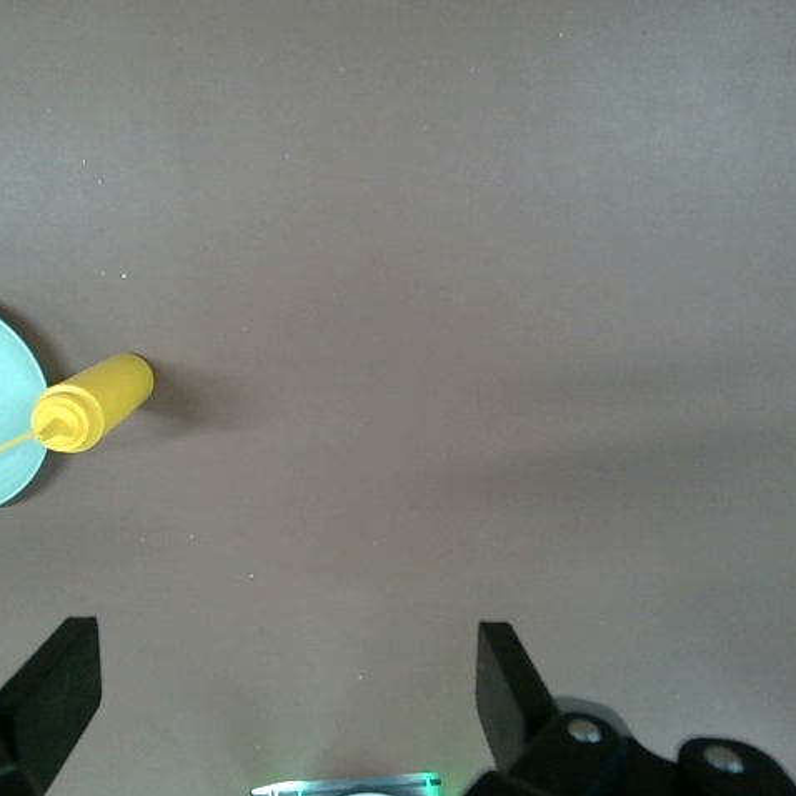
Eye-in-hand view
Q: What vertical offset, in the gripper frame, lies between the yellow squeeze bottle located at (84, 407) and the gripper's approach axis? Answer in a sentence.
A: From the hand camera's perspective, the yellow squeeze bottle located at (84, 407) is offset from the gripper centerline by 3 cm up.
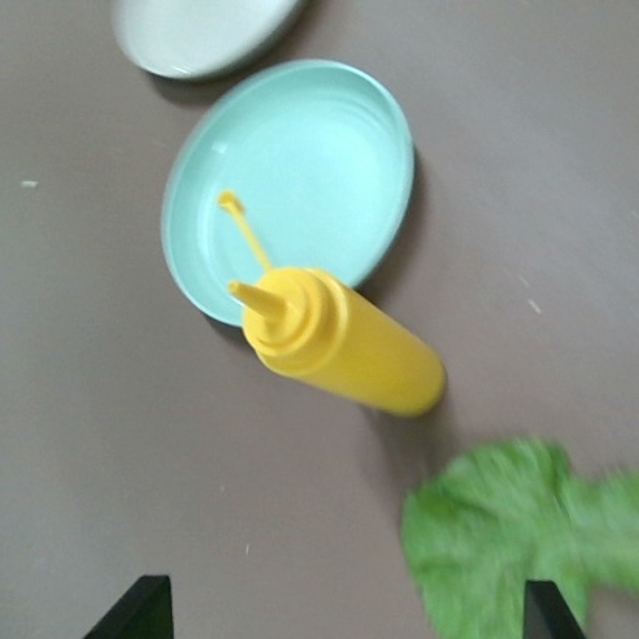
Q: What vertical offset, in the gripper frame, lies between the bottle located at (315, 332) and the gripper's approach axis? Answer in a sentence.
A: From the hand camera's perspective, the bottle located at (315, 332) is offset from the gripper centerline by 7 cm up.
